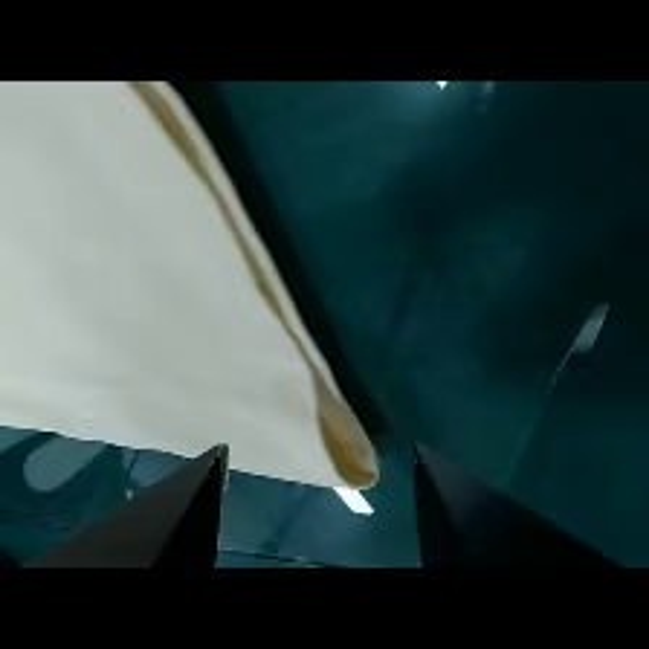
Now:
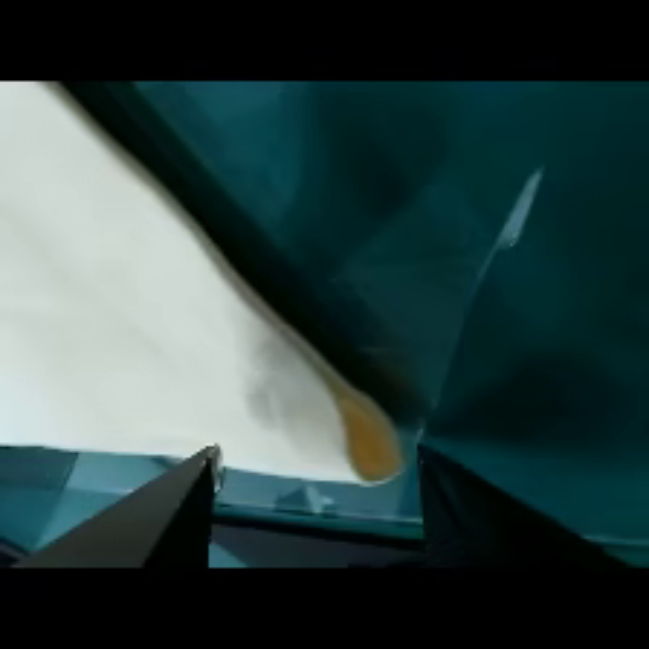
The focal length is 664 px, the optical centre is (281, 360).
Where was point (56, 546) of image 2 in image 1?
on the gripper
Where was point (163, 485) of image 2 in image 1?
on the gripper
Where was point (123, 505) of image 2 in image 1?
on the gripper
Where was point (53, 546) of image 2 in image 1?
on the gripper
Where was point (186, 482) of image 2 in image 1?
on the gripper
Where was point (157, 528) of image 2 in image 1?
on the gripper
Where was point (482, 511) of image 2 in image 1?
on the gripper
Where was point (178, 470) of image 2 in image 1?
on the gripper
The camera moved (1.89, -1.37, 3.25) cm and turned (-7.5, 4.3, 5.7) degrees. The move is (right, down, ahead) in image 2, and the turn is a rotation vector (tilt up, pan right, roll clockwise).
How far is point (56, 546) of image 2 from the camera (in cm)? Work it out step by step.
In image 1: it moves with the camera, so can't triangulate
Depth ≈ 11.3 cm
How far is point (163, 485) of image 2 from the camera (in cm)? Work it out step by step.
In image 1: it moves with the camera, so can't triangulate
Depth ≈ 13.9 cm
